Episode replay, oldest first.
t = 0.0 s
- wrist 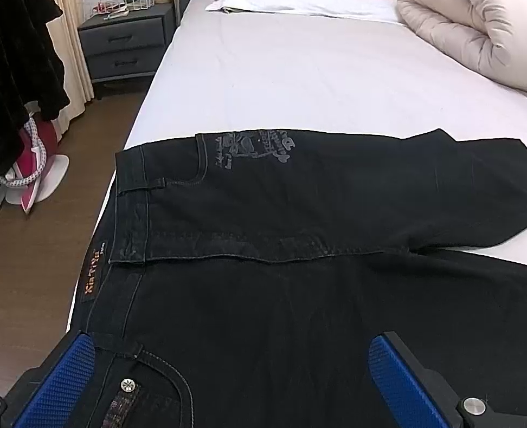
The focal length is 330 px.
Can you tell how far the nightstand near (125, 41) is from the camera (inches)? 86.2 inches
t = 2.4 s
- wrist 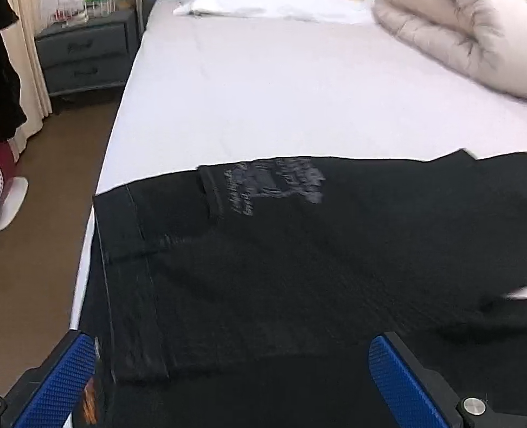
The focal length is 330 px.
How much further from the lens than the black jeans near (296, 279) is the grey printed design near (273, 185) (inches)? 3.4 inches
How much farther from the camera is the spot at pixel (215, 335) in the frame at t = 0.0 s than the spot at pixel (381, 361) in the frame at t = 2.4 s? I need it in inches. 6.4 inches
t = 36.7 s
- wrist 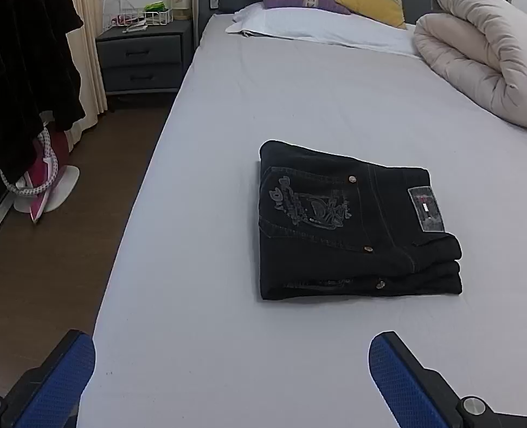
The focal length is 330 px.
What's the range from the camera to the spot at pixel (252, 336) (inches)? 15.8 inches
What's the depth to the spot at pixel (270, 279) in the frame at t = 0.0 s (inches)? 11.9 inches
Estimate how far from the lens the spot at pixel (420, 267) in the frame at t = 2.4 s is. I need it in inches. 10.9 inches
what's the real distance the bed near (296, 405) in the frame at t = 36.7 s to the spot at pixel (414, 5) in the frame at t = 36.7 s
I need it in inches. 117.9 inches
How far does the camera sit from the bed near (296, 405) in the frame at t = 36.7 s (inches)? 13.1 inches
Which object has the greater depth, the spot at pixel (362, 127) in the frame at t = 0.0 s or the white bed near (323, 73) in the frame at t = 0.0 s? The white bed near (323, 73) in the frame at t = 0.0 s
